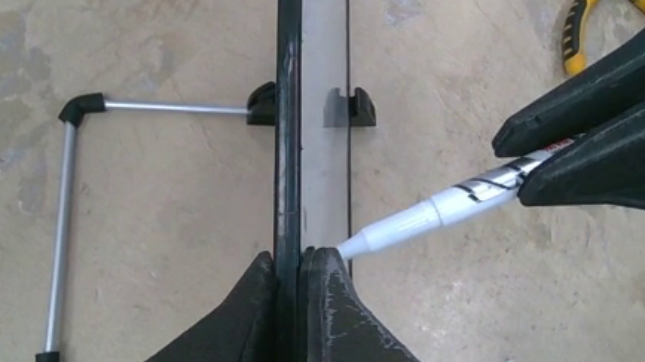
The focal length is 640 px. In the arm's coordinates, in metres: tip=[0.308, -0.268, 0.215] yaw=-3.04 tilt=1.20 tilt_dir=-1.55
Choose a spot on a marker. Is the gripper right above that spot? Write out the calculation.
Marker: at (485, 190)
Where the gripper would land: (239, 328)
Offset right in the image: about 0.050 m
Offset up in the image: about 0.022 m
Image right, in the arm's axes = (cos(yaw), sin(yaw)) = (cos(-3.04), sin(-3.04)) = (-0.995, -0.101)
Image up, in the arm's axes = (-sin(yaw), cos(yaw)) = (0.101, -0.995)
Move = offset right * image right + offset up * image up = 0.050 * (-0.995, -0.101) + 0.022 * (0.101, -0.995) = (-0.048, -0.027) m
New position = tip + move = (0.308, -0.268) + (-0.048, -0.027) = (0.260, -0.295) m
Length of the move = sqrt((-0.048)^2 + (-0.027)^2) = 0.055 m
Lined up (within 0.02 m)? 0.055 >= 0.02, so no
